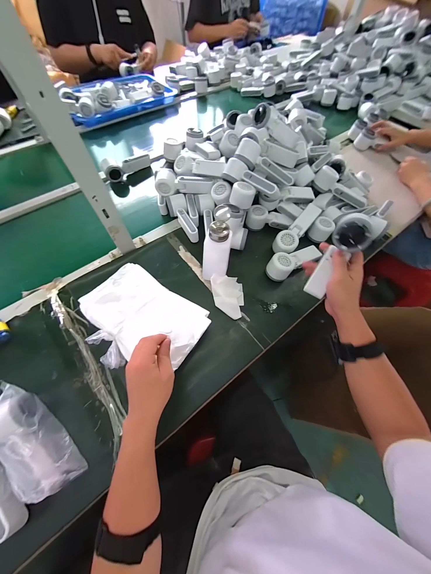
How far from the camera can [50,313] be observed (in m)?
0.476

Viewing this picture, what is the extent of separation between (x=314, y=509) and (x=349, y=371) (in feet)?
0.695

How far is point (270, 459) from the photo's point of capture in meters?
0.476

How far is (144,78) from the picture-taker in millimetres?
1040

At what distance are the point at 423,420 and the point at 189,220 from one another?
24.14 inches

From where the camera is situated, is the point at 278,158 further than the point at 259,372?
No

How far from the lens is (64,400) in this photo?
1.323ft

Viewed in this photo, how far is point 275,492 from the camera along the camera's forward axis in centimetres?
40.2

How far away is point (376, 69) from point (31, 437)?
1673 millimetres

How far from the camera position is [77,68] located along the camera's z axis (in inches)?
44.80

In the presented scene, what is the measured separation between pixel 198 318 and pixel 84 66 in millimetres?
1588

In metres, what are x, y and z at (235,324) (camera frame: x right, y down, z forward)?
(0.047, 0.087, 0.477)

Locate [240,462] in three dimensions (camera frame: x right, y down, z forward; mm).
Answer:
(57, 400, 470)

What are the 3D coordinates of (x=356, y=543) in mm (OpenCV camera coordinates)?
(161, 291, 235)

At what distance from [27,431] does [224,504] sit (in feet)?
1.259

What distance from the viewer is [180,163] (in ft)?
2.007

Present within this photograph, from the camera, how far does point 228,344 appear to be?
451 millimetres

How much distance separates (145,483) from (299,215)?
63.6 centimetres

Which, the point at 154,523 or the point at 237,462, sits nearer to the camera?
the point at 154,523

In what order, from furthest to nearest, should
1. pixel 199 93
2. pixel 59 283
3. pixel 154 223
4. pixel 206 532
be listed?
1. pixel 199 93
2. pixel 154 223
3. pixel 59 283
4. pixel 206 532

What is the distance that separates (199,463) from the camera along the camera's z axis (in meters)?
0.594

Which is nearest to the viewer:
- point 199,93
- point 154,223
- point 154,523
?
point 154,523
